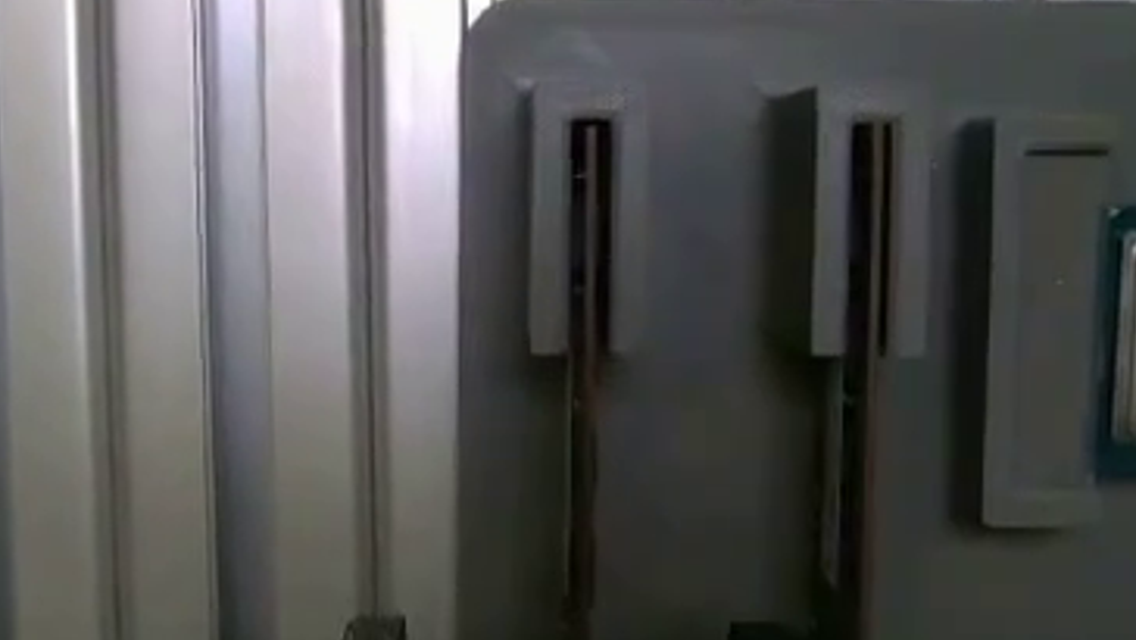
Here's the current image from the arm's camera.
If this photo were flipped top-to-bottom, on which side of centre would the grey holder block located at 1037,485 be: right or left?
right
Where would you grab the grey parts holder located at 1059,616, its right or left side, to pull it in toward the middle of the image?
left
